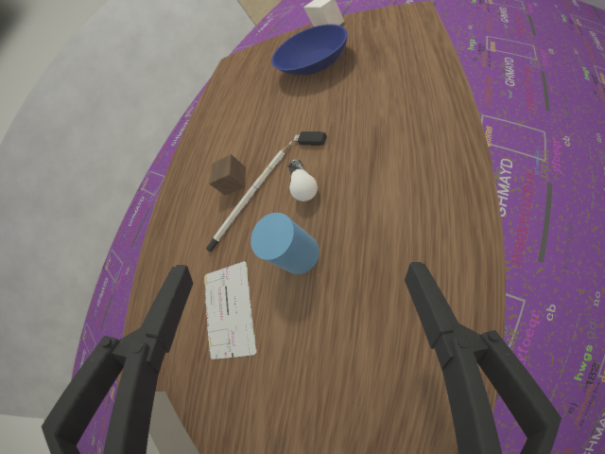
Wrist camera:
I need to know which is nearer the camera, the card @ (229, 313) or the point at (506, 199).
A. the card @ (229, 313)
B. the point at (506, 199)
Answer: B
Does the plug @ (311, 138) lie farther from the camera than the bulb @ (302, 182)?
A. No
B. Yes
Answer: B
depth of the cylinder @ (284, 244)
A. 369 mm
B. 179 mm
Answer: B
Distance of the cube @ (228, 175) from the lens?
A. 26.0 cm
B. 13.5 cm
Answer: A
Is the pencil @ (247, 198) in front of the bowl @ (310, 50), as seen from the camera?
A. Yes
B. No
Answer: A
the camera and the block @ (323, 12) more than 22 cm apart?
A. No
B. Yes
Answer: B
